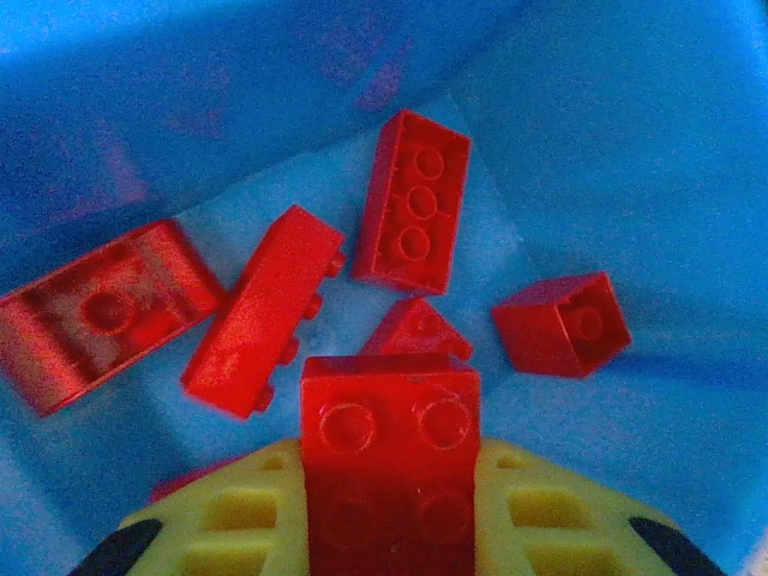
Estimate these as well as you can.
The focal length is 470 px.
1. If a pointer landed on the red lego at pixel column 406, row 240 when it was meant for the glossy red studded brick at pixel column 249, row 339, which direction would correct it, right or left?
left
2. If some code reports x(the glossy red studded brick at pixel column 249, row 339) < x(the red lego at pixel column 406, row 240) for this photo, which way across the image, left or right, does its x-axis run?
right
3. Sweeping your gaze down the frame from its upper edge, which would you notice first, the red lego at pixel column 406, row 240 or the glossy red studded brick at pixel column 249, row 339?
the red lego
